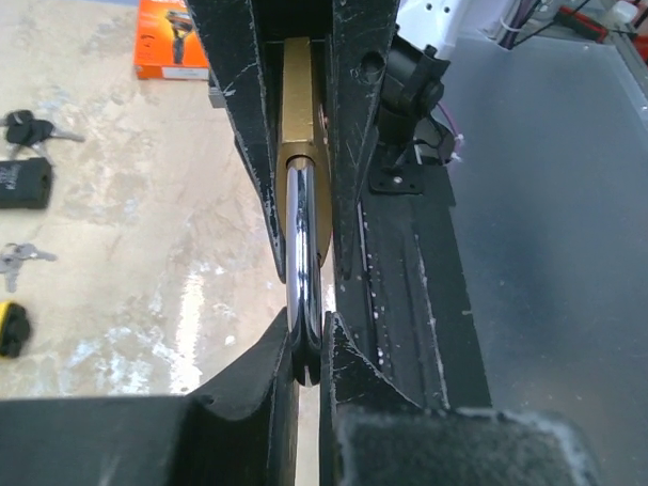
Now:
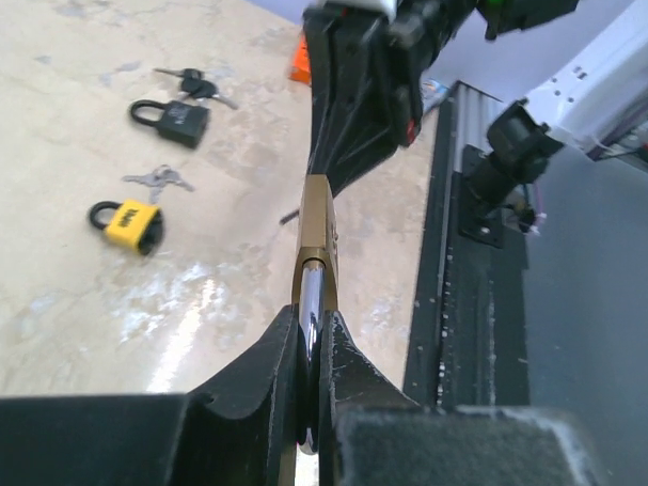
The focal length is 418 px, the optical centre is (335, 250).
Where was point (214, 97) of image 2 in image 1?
[52, 136]
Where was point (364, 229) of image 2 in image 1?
[262, 228]
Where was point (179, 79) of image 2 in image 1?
[4, 129]
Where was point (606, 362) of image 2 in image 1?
[558, 278]
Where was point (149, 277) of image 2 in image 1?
[30, 378]
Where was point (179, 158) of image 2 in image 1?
[30, 226]
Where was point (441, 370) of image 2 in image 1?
[380, 356]
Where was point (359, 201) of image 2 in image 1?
[250, 197]
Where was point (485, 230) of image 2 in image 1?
[397, 179]
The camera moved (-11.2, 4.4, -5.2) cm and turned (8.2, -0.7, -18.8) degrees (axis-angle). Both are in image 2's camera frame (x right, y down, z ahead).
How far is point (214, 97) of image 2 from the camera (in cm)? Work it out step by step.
Match in image 1: (52, 136)
Lens distortion: small
With the camera's turn undone = (52, 136) rotated by (-8.2, 0.7, 18.8) degrees = (111, 119)
Disparity in x = 111 - 214 = -103 px
Pixels from centre = 111 - 335 = -224 px
Depth = (focal length * move right - pixels from centre * move ahead) / disparity = (418 * (-11.2) - (-224) * (-5.2)) / (-103) = (-4681.6 - 1164.8) / (-103) = -5846.4 / (-103) = 56.8 cm
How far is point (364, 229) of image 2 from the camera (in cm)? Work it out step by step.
Match in image 1: (262, 228)
Lens distortion: small
With the camera's turn undone = (262, 228) rotated by (-8.2, 0.7, 18.8) degrees = (268, 265)
Disparity in x = 268 - 364 = -96 px
Pixels from centre = 268 - 335 = -67 px
Depth = (focal length * move right - pixels from centre * move ahead) / disparity = (418 * (-11.2) - (-67) * (-5.2)) / (-96) = (-4681.6 - 348.4) / (-96) = -5030 / (-96) = 52.4 cm
